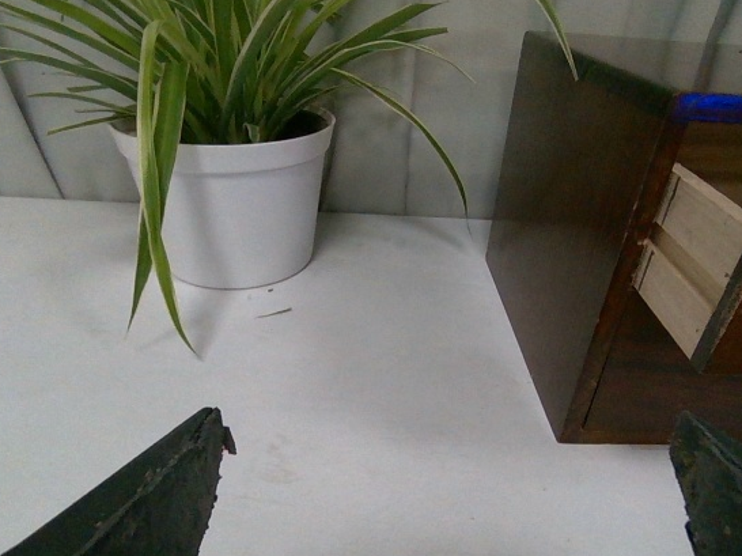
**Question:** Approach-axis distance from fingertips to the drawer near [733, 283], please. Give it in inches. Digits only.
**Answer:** 4.0

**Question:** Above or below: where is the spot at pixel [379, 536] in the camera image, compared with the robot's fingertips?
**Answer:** below

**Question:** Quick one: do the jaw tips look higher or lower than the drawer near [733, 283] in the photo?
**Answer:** lower

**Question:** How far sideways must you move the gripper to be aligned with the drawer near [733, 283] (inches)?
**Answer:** 4.6 right

